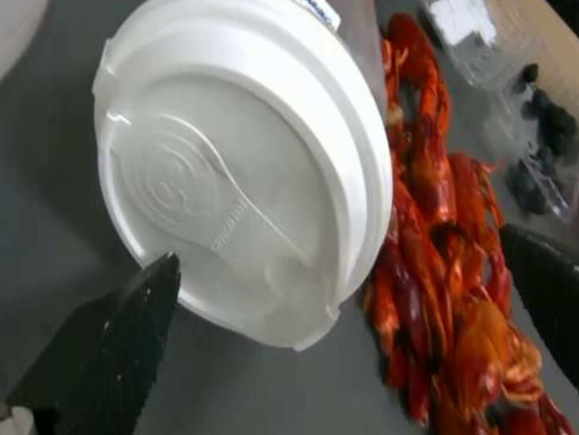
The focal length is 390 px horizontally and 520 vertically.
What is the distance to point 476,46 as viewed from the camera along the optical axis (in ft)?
1.169

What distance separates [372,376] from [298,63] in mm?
127

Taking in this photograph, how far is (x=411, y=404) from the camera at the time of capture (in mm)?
183

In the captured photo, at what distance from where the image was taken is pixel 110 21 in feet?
0.579

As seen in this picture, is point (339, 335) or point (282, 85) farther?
point (339, 335)

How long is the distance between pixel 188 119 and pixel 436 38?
0.991ft

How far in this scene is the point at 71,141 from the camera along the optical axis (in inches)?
5.89

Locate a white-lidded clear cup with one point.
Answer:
[242,167]

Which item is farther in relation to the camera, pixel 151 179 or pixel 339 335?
pixel 339 335

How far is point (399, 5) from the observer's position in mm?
328

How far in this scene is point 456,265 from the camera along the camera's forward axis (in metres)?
0.190

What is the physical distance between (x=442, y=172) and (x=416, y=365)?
85 mm

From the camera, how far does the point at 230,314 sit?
0.426 ft

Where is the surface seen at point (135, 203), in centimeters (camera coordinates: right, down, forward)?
(-4.6, -0.3, 11.7)

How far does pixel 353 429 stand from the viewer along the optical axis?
16.8 centimetres

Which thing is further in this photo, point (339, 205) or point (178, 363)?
point (178, 363)

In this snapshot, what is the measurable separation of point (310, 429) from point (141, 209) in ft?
0.311

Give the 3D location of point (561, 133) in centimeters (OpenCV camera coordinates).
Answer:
(28.7, -6.7, 39.3)
